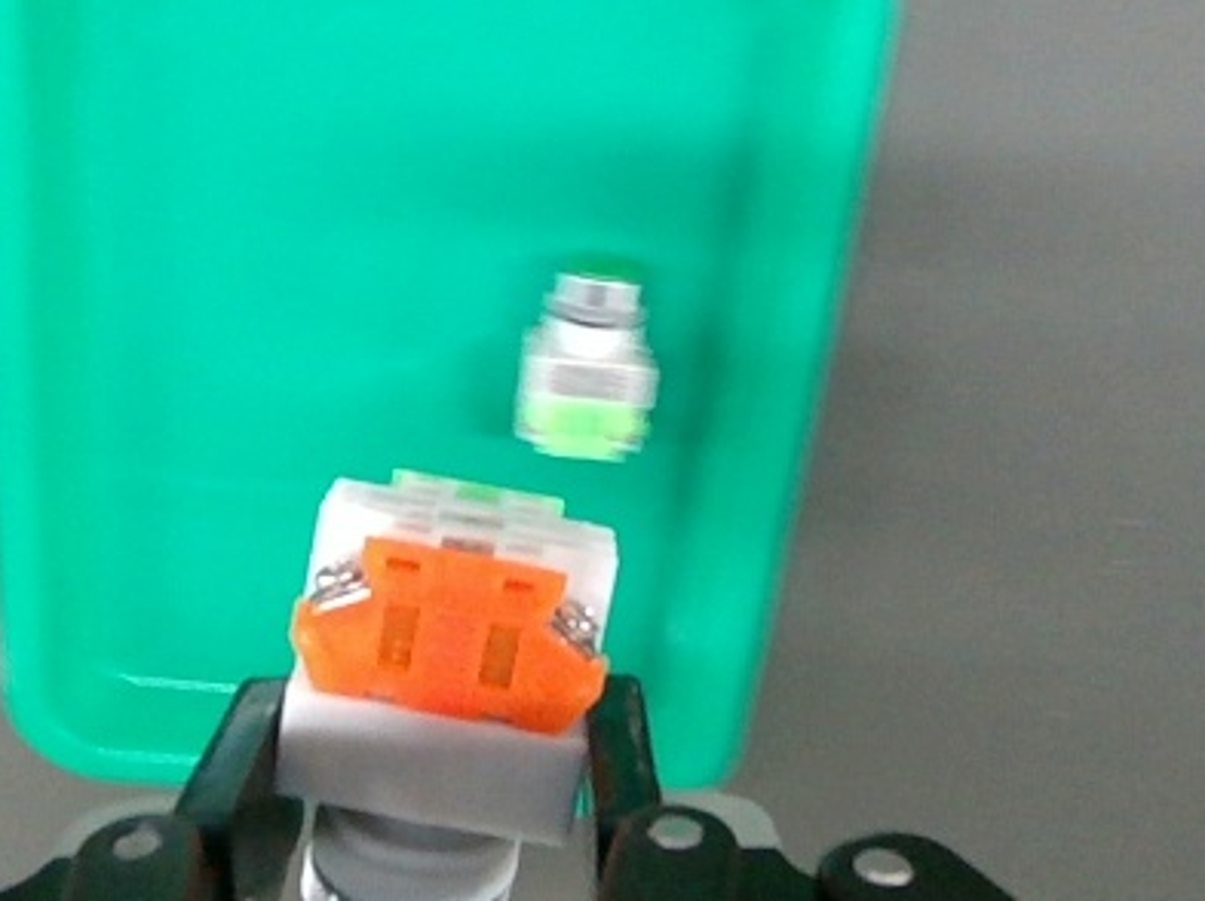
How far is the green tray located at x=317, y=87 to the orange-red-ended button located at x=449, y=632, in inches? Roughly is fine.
Around 10 inches, point to point.

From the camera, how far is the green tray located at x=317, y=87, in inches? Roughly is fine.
That's 15 inches.

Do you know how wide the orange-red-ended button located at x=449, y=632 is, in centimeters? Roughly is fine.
About 2 centimeters.

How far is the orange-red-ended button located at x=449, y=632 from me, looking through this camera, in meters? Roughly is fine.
The orange-red-ended button located at x=449, y=632 sits about 0.14 meters away.

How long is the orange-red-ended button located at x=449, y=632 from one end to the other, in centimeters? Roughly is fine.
About 4 centimeters.

